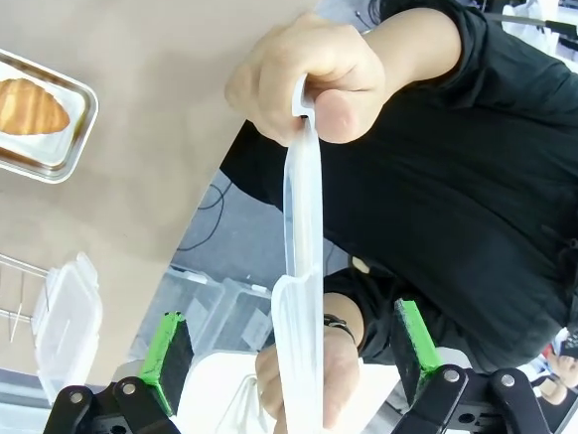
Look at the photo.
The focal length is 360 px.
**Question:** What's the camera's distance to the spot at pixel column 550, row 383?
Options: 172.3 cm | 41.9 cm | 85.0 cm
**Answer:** 172.3 cm

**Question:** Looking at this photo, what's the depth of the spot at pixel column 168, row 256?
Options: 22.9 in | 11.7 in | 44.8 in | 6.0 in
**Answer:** 22.9 in

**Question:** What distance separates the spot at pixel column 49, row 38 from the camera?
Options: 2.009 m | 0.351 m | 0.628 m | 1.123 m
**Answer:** 0.351 m

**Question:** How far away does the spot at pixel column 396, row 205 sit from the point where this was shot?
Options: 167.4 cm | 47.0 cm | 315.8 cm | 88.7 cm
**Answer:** 47.0 cm

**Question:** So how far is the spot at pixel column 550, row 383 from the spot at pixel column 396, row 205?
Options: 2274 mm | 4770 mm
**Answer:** 2274 mm

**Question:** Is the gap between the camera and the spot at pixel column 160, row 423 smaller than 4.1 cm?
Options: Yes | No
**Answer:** No

